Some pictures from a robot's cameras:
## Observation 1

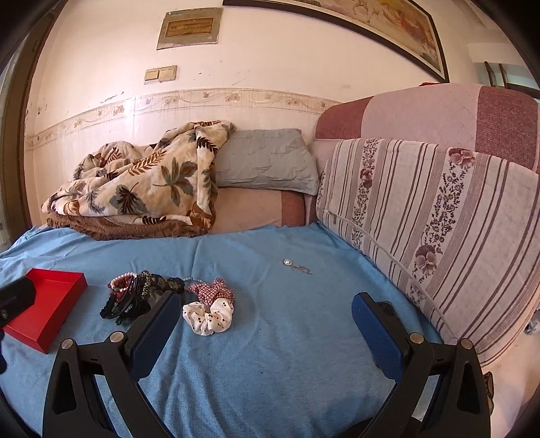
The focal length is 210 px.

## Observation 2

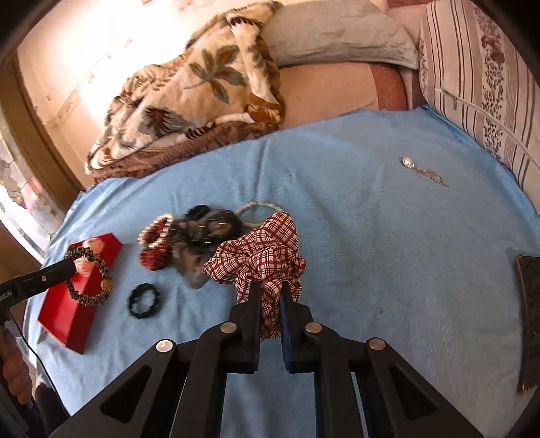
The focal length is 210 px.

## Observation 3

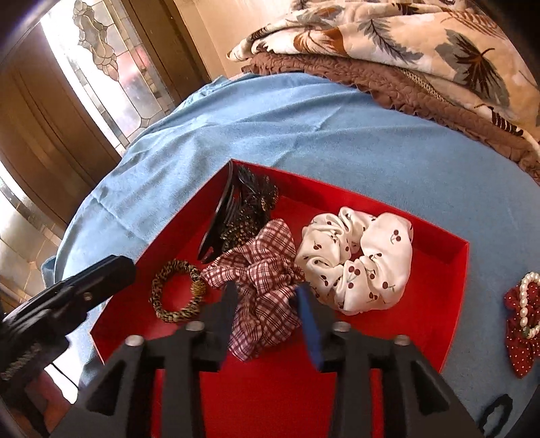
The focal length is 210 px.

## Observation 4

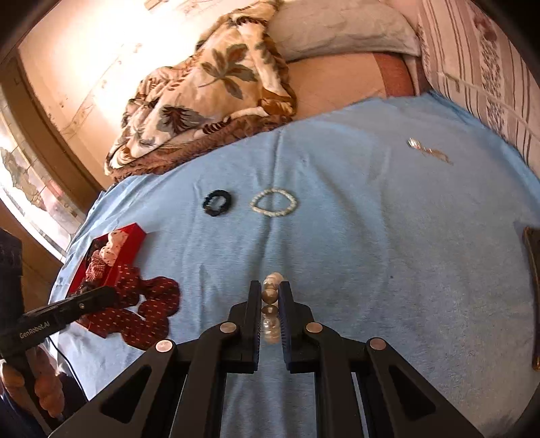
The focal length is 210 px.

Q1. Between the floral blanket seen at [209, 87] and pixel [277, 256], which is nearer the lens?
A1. pixel [277, 256]

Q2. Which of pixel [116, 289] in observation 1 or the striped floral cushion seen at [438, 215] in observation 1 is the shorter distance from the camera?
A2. the striped floral cushion seen at [438, 215] in observation 1

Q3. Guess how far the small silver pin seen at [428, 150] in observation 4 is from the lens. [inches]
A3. 8.8 in

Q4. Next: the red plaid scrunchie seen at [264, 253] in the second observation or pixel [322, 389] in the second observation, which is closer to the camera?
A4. pixel [322, 389] in the second observation

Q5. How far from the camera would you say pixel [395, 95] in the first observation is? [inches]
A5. 17.7 in

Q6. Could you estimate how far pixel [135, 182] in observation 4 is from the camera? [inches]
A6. 23.8 in

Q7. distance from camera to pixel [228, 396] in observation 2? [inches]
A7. 5.4 in

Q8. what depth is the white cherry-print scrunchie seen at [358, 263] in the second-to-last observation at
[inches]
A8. 4.4 in

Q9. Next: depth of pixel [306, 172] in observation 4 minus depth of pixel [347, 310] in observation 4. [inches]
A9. 5.6 in

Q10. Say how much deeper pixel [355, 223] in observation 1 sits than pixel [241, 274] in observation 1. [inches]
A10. 2.9 in

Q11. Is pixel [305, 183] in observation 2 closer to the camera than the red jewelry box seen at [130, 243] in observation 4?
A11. yes

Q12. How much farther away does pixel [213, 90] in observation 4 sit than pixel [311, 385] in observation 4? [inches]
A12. 10.8 in

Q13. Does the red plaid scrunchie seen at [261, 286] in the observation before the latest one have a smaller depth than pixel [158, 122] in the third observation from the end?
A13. yes

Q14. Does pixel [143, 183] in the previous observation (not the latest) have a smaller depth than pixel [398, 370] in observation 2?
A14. no

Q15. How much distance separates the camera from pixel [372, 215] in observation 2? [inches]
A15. 8.5 in

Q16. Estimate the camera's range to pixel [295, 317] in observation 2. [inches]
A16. 3.5 in

